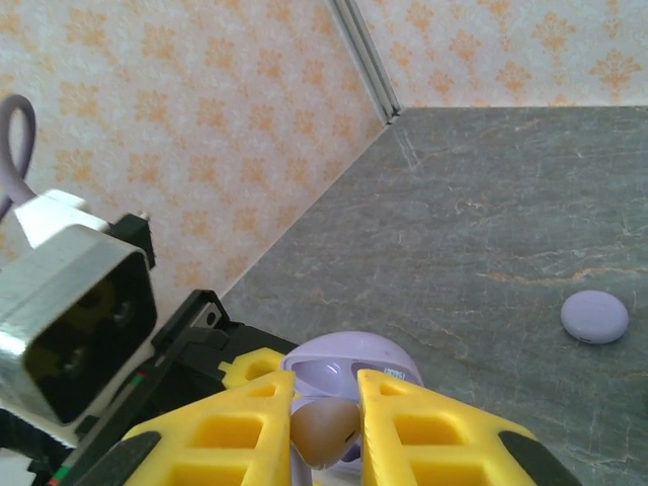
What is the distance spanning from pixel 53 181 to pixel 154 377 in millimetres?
539

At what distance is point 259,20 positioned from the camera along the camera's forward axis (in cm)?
67.2

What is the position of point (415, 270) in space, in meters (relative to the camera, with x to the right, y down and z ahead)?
(0.110, 0.039, 0.496)

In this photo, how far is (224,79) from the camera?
66.1 cm

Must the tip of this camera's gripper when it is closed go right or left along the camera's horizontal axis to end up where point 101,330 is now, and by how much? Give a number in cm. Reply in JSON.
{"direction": "left", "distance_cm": 6.3}

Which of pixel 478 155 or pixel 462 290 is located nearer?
pixel 462 290

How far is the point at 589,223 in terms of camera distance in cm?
42.3

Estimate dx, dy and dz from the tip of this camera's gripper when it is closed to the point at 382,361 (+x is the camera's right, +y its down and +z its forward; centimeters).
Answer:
(1.5, 0.0, 2.1)

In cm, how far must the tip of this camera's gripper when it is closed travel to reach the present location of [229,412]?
3.0

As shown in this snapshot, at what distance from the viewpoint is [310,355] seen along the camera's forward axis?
12.4cm

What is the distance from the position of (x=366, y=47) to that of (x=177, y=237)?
516mm

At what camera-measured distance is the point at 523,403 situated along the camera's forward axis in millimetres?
334

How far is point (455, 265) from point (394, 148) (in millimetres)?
326

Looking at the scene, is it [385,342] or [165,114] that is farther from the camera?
[165,114]

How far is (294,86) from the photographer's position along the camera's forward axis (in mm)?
743

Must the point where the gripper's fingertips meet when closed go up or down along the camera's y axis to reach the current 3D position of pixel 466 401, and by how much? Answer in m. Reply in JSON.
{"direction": "down", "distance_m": 0.112}

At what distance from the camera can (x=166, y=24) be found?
1.938 feet

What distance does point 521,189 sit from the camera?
50.4 cm

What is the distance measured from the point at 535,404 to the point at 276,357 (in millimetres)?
279

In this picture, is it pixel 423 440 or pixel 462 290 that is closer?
pixel 423 440

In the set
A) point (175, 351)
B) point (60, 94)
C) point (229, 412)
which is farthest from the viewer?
point (60, 94)

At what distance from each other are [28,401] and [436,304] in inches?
15.76

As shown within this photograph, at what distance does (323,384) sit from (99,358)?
0.220 feet

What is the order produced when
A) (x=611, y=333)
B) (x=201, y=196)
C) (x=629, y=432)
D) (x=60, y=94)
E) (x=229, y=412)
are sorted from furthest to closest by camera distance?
(x=201, y=196), (x=60, y=94), (x=611, y=333), (x=629, y=432), (x=229, y=412)

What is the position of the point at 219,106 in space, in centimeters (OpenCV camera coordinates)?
(-18.4, -22.5, 66.8)

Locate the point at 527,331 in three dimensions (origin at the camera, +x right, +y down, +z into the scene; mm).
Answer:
(190, 88, 375)

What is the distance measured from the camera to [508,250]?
1.473ft
